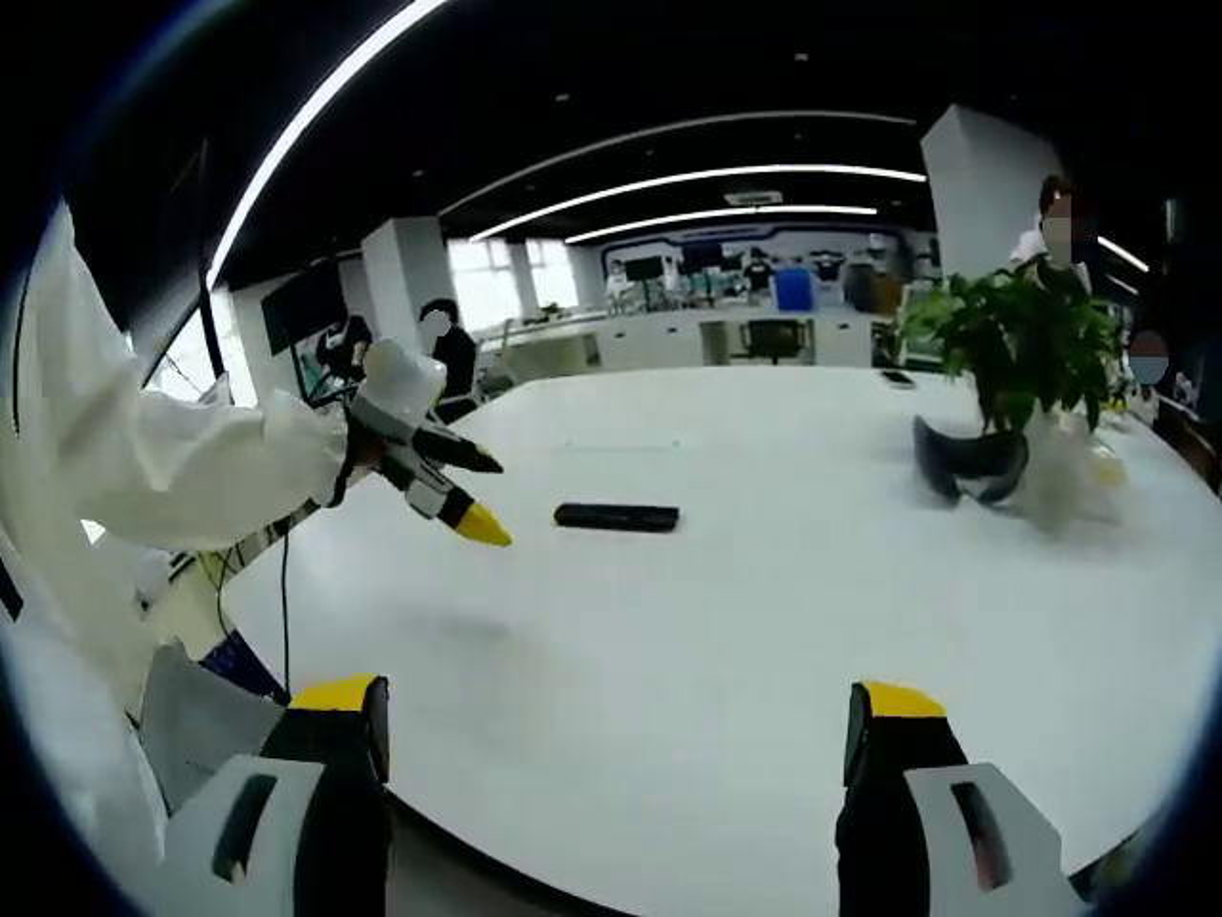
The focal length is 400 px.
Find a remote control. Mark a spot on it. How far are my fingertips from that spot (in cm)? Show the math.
Where the fingertips would meet: at (647, 654), depth ≈ 12.8 cm
Remote control: at (617, 516), depth ≈ 46.2 cm
Forward = object depth − fingertip depth = 46.2 − 12.8 = 33.4 cm
Right of the fingertips ≈ -0.7 cm
Down from the fingertips ≈ -2.4 cm
Total distance = √(forward² + right² + down²) = √(33.4² + (-0.7)² + (-2.4)²) = 33.5 cm
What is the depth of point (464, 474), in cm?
69.6
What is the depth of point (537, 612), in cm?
36.0
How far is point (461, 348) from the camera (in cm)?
207.5
